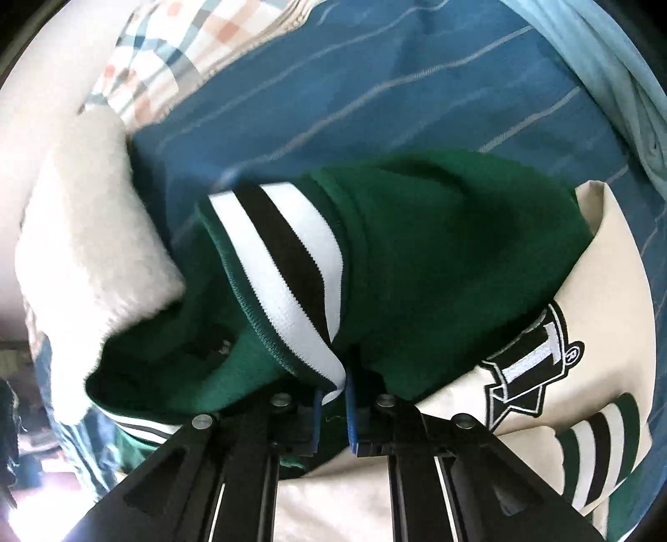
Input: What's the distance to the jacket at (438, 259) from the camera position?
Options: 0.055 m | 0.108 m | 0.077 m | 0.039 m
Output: 0.108 m
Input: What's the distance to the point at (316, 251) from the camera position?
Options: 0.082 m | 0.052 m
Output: 0.082 m
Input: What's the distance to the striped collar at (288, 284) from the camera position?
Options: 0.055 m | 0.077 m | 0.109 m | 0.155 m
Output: 0.077 m
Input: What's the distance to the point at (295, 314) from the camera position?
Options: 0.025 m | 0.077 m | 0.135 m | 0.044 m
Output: 0.077 m
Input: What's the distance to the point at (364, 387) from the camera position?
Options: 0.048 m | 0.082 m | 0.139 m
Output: 0.082 m
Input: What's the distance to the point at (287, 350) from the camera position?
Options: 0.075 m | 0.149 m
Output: 0.075 m
